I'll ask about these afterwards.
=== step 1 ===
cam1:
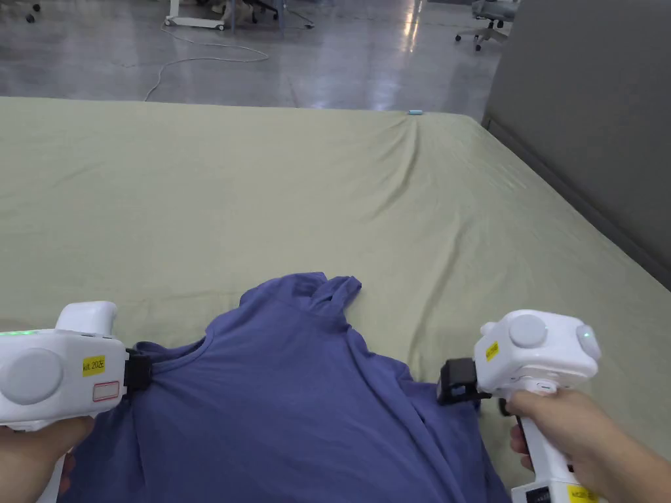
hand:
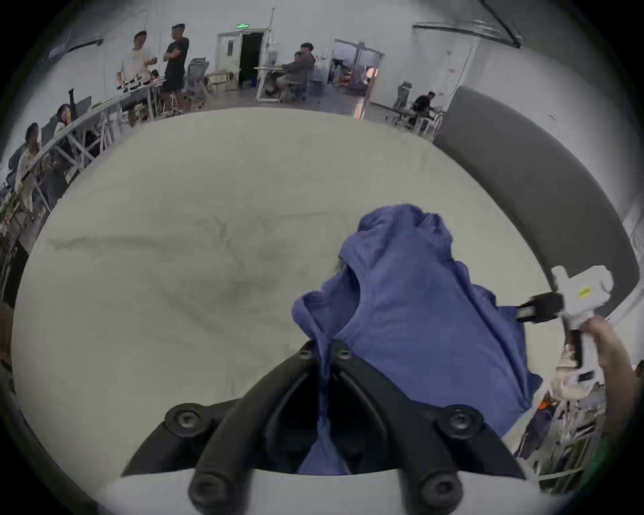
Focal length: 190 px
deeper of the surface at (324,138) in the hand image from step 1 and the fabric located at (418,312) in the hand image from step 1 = The surface at (324,138) in the hand image from step 1
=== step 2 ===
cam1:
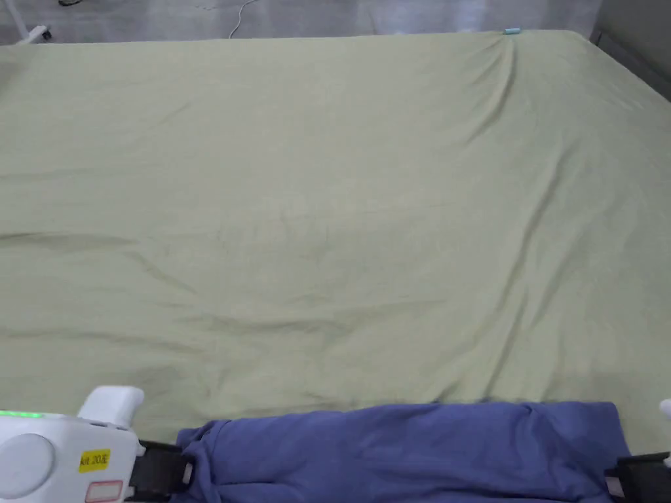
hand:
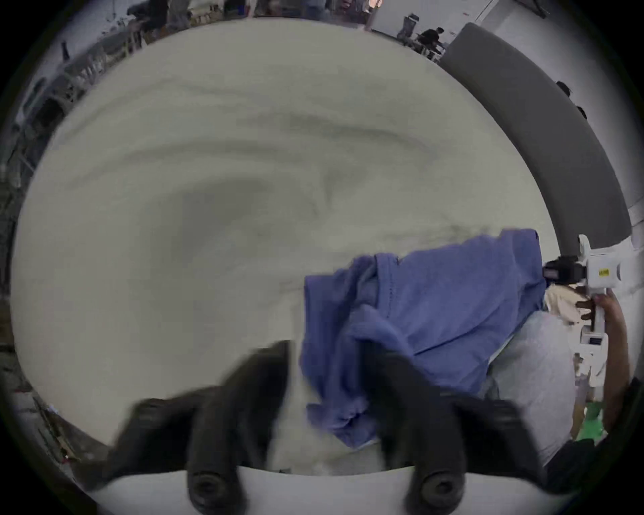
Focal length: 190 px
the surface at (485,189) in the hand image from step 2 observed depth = 254 millimetres
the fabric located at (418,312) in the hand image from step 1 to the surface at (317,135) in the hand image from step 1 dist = 651 millimetres
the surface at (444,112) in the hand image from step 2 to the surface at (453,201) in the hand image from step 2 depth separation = 76 millimetres
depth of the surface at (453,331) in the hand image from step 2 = 150 millimetres
